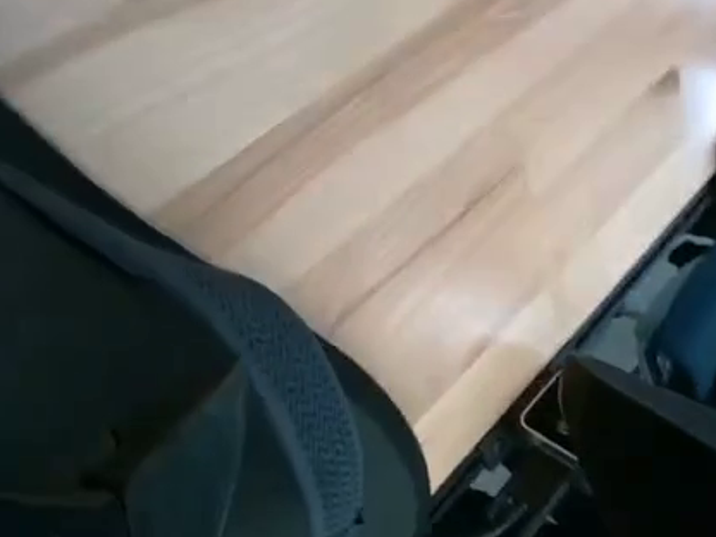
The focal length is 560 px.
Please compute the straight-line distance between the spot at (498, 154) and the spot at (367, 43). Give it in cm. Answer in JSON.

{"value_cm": 8.4}

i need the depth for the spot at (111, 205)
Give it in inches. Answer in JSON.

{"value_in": 5.5}

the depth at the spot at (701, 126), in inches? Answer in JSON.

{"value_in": 13.8}

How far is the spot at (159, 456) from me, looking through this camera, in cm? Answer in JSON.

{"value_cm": 6.7}

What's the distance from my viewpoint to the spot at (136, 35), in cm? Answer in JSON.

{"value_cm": 14.1}

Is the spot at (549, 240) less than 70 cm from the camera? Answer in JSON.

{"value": true}

